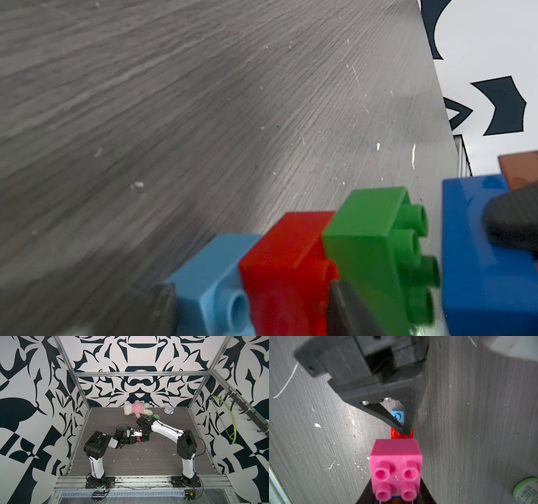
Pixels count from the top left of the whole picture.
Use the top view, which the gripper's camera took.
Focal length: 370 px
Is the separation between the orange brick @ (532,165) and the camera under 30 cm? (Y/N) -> Y
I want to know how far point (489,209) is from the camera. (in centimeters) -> I'd say 9.5 cm.
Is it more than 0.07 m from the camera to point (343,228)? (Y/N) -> Y
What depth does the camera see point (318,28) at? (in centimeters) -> The camera is 21.7 cm from point (318,28).
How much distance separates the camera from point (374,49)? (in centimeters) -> Approximately 33.9 cm.
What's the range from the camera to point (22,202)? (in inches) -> Roughly 2.9 in.
